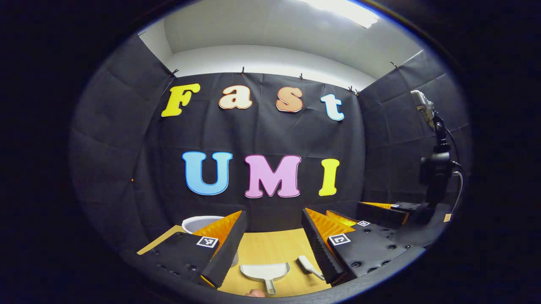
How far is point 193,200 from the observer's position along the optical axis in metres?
0.472

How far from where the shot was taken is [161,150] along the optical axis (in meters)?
0.462

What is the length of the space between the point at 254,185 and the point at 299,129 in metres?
0.328

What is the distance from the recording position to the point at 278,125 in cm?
56.9

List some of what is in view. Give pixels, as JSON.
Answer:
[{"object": "stand", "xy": [435, 169]}, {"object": "small broom", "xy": [309, 266]}, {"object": "pale grey dustpan", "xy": [265, 271]}, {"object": "wooden table", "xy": [270, 249]}]

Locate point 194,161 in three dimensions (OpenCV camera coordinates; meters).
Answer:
(-0.310, 0.032, 0.494)

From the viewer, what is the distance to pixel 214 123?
51.9cm

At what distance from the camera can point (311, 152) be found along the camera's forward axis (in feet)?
1.901

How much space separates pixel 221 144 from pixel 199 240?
0.503 metres

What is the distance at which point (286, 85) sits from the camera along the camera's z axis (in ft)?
1.988

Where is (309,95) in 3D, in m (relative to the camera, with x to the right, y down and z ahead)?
(0.200, -0.342, 0.604)

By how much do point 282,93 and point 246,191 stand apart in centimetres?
53.6

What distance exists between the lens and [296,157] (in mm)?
571

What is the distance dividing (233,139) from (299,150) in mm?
283

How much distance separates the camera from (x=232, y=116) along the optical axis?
53.7 cm
